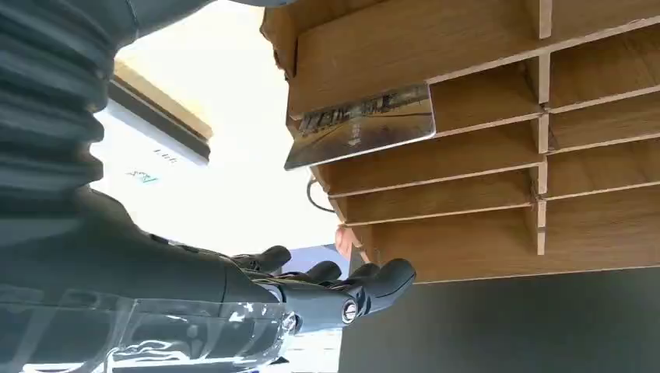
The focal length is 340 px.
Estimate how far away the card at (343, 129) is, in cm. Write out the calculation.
Physical size ≈ 5.5 cm
Opposite edges: (294, 142), (431, 107)
Size in the image = √((431 − 294)² + (142 − 107)²) = 141 px
Depth = focal length × physical size ÷ size in the image = 340 × 5.5 ÷ 141 = 13.3 cm
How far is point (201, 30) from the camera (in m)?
0.211
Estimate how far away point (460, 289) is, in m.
0.282
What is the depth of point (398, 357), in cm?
27.5
